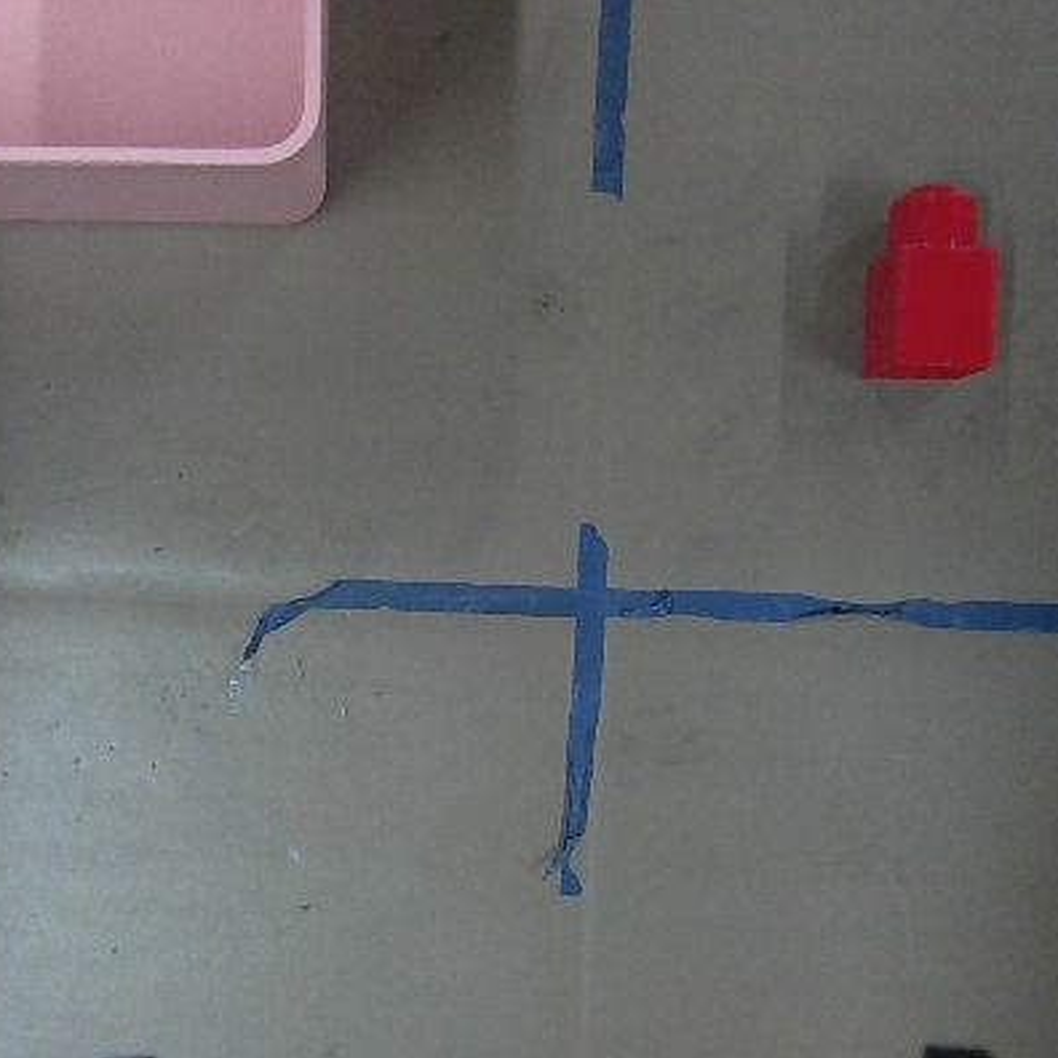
Estimate the red block's real width, not how big it looks in the image. [metres] Answer in a sentence.
In reality, the red block is 0.039 metres wide.

The red block: how long? [metres] Answer in a sentence.
Based on the photo, the length of the red block is estimated at 0.061 metres.

How much distance separates the camera from the red block? [metres] Answer in a sentence.
From the lens, the red block is about 0.380 metres away.

